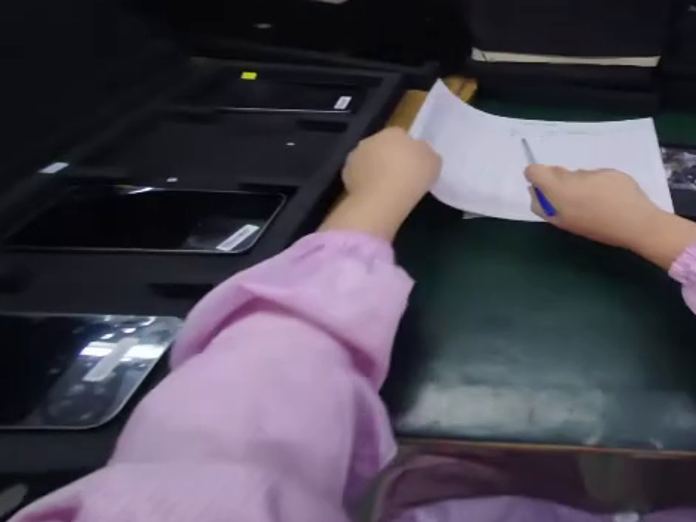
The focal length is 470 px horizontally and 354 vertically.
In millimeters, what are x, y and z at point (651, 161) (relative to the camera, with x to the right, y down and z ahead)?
(291, -119, 423)

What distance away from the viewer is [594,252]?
0.40 meters

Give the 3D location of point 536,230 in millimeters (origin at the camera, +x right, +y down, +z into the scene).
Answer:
(157, -25, 433)

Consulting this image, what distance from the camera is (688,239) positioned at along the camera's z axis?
0.966ft

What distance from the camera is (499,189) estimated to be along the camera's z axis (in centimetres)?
44.9

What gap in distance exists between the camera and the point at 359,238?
33.8 centimetres

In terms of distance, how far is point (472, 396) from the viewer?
0.36 meters

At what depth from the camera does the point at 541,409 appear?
1.118 feet

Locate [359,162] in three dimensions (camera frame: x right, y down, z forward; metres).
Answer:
(0.001, -0.095, 0.394)

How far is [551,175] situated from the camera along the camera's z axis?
341 mm

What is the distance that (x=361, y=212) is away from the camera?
1.178 ft

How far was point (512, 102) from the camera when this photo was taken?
0.58 meters
